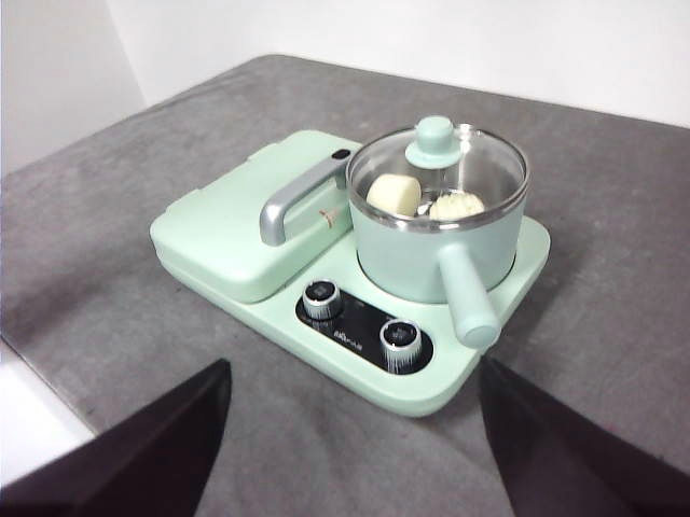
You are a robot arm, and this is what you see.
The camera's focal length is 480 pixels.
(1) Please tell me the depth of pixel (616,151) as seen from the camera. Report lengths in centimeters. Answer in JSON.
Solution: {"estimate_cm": 67.2}
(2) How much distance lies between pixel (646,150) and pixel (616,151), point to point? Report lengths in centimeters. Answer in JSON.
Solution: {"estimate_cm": 3.8}
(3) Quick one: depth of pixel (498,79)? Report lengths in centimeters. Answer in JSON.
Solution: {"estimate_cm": 84.2}
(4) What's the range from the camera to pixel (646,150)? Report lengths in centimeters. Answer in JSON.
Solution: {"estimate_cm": 66.6}
